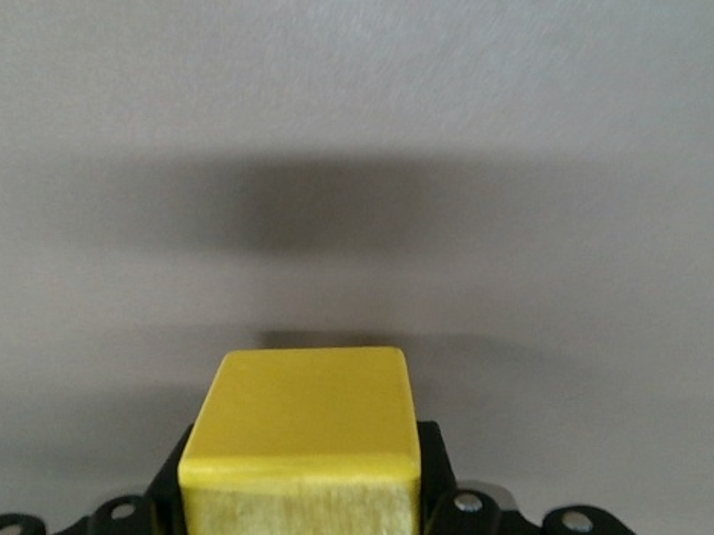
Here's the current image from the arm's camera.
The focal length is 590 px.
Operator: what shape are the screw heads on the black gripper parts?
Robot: round
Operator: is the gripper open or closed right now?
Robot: it looks closed around what it's holding.
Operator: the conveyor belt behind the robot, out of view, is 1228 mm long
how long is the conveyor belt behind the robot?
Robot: 1228 mm
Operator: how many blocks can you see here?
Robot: just one
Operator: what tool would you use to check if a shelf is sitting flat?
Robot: a spirit level
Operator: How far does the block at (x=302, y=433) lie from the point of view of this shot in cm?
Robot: 13.1
